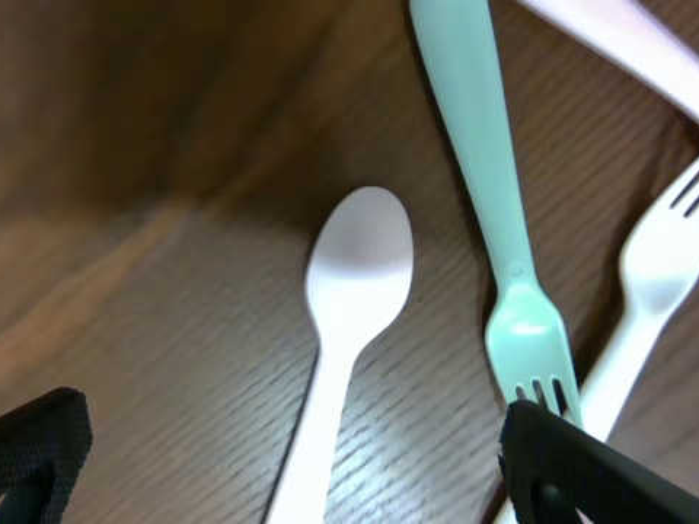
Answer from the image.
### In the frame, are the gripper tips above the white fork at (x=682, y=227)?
no

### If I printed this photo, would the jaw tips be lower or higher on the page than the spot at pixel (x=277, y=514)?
higher

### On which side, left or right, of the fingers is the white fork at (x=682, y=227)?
right

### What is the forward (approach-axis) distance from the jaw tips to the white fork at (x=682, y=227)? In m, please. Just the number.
0.073

